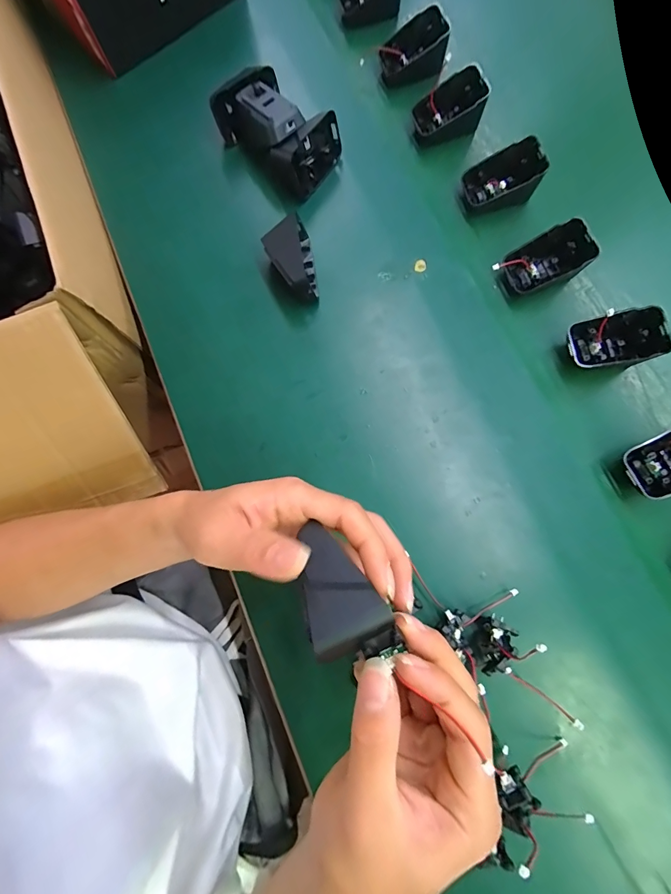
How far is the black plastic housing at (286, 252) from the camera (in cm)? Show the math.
Edge pixels: (277, 223), (315, 302)
Real size ≈ 7.9 cm
Size in pixels = sqrt((315 - 277)^2 + (302 - 223)^2) = 88 px
Focal length ≈ 380 px
Depth = focal length * real size / size in pixels = 380 * 7.9 / 88 = 34.1 cm
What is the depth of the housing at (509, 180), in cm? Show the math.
Edge pixels: (461, 204), (548, 159)
Real size ≈ 9.2 cm
Size in pixels = sqrt((548 - 461)^2 + (204 - 159)^2) = 98 px
Depth = focal length * real size / size in pixels = 380 * 9.2 / 98 = 35.7 cm
